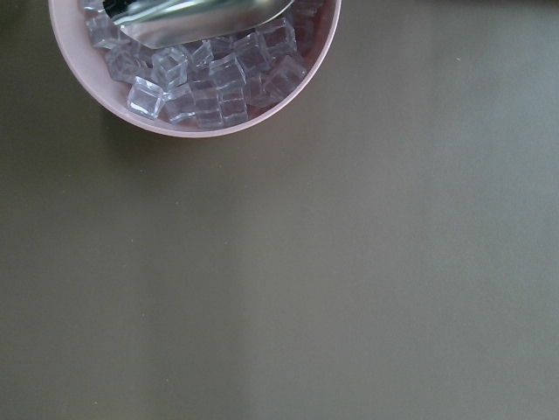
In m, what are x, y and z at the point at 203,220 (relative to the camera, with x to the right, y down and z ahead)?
(-0.070, 0.011, 0.370)

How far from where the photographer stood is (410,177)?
0.364 metres

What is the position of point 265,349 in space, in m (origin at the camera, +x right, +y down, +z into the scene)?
(-0.014, 0.130, 0.372)

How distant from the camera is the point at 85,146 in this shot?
0.370 metres

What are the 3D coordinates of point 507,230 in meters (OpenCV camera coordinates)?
(0.205, 0.020, 0.363)

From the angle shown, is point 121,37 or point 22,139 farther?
point 22,139

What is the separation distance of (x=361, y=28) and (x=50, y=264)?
1.170 feet

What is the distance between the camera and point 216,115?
318mm

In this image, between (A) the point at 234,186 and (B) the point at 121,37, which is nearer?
(B) the point at 121,37

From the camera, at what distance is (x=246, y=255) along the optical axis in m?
0.370

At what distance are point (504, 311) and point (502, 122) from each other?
6.70 inches

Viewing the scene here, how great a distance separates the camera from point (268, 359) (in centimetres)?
37.2

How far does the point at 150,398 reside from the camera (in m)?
0.376

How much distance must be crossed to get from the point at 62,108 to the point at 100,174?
2.72 inches

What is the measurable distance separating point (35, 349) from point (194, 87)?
286mm

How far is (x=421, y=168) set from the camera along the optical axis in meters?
0.363

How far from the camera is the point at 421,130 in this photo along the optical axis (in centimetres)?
36.2

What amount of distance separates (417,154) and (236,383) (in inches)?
10.51

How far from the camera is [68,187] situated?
37.2 cm

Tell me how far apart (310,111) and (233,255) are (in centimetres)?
14.8

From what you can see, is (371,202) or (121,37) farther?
(371,202)
